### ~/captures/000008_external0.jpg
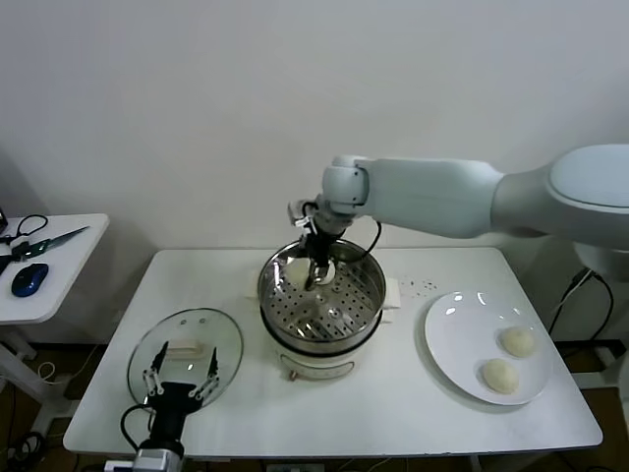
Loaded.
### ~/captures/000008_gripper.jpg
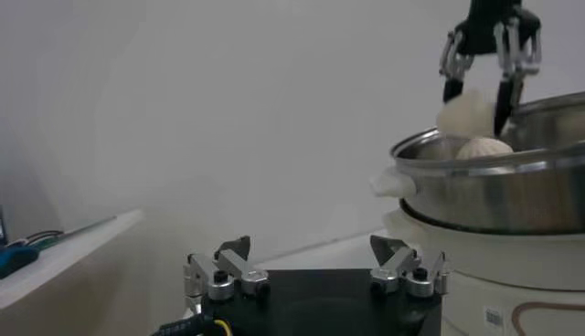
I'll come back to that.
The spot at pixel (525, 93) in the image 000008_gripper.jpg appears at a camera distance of six hundred twenty-six millimetres.
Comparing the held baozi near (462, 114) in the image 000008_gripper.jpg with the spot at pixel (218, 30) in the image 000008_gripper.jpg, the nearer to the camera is the held baozi near (462, 114) in the image 000008_gripper.jpg.
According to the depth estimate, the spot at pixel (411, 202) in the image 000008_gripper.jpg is three hundred seventy millimetres from the camera.
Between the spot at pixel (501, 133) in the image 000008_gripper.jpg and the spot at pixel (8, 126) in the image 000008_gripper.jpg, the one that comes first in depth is the spot at pixel (501, 133) in the image 000008_gripper.jpg.
